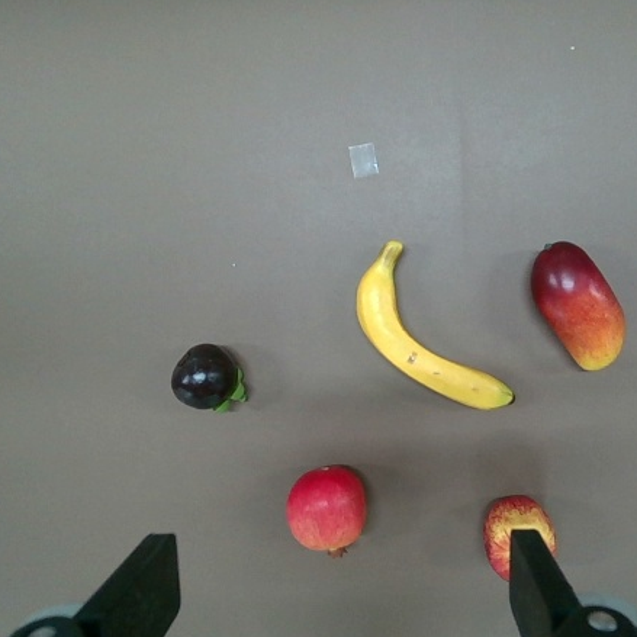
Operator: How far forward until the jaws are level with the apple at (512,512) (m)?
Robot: About 0.349 metres
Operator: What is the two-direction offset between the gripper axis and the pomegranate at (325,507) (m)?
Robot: Left 0.043 metres and down 0.129 metres
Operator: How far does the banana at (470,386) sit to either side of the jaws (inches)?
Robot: Right 3.5 inches
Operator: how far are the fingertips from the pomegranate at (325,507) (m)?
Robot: About 0.365 metres
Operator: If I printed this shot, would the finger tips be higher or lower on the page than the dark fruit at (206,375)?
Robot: Lower
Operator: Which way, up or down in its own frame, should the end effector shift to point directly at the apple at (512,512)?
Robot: Down
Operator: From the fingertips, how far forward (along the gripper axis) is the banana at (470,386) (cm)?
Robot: About 35.2 centimetres
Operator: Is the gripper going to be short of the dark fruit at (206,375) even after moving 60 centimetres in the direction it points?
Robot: No
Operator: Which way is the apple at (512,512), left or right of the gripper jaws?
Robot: Right
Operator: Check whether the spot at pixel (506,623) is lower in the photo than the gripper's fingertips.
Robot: Yes
